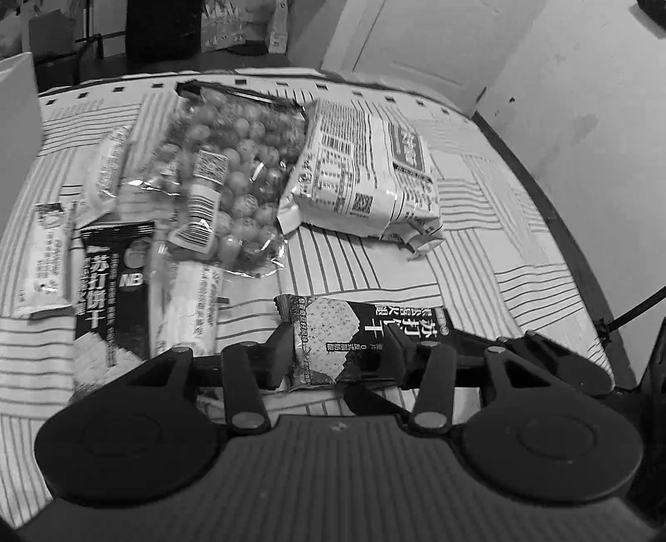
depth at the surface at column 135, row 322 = 155 millimeters
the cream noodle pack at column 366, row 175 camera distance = 225 millimeters
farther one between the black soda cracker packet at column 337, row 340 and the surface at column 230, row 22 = The surface at column 230, row 22
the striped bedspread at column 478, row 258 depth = 289 millimeters
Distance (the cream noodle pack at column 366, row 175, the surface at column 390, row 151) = 68 millimeters
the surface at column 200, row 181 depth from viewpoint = 176 millimeters
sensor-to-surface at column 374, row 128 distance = 282 millimeters
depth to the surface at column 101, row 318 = 147 millimeters
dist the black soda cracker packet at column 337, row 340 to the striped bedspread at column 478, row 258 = 201 millimeters
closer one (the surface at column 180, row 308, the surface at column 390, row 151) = The surface at column 180, row 308
